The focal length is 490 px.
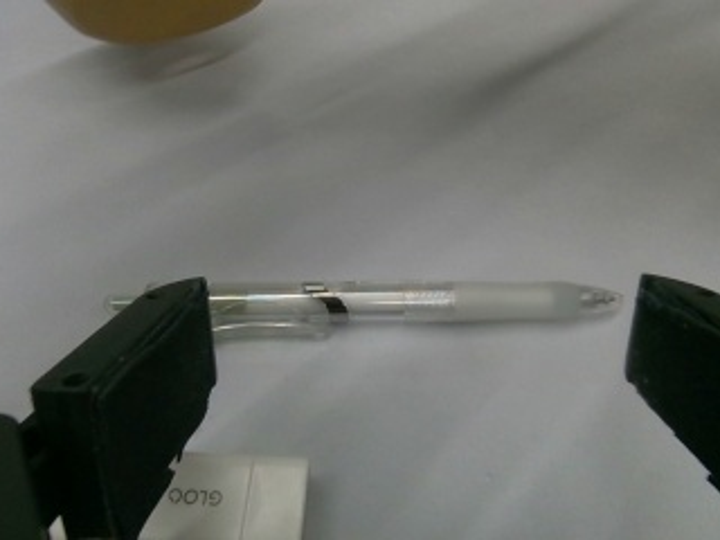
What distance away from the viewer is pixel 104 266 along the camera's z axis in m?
0.150

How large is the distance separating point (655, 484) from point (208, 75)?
212mm

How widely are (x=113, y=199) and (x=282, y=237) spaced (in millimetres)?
59

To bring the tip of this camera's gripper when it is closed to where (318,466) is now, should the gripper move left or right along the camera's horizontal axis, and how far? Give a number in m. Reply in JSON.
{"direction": "left", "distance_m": 0.022}

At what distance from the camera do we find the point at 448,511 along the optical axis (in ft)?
0.386

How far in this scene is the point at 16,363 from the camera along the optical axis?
132 millimetres

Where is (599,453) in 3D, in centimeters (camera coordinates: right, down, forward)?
(6.3, 4.9, 12.7)

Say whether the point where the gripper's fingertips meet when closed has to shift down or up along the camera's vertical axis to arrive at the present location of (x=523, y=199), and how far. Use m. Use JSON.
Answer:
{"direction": "up", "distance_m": 0.033}

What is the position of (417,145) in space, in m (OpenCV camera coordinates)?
(0.022, -0.049, 0.190)

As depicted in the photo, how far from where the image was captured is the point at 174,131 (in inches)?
7.29

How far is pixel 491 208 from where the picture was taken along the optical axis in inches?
6.84

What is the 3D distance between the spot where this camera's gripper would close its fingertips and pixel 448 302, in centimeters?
4.0

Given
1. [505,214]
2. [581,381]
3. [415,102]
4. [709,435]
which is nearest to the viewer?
[709,435]

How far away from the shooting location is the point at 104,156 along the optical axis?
0.578 feet

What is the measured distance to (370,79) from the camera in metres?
0.211

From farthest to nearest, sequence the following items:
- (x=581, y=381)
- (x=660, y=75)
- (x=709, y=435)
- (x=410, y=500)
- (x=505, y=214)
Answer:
(x=660, y=75)
(x=505, y=214)
(x=581, y=381)
(x=410, y=500)
(x=709, y=435)

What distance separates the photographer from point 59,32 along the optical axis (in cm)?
21.5

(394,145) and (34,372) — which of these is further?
(394,145)

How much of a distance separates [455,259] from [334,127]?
7.4 centimetres

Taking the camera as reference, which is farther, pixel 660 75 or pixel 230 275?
pixel 660 75

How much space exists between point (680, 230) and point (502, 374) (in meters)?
0.094

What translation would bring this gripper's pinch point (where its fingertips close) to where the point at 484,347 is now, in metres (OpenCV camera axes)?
(0.025, 0.015, 0.029)

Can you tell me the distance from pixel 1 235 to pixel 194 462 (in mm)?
107

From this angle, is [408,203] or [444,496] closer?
[444,496]

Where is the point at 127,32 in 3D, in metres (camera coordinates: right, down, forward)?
(-0.080, -0.082, 0.168)

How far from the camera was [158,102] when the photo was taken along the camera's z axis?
194 millimetres

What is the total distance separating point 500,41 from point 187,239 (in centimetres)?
17.7
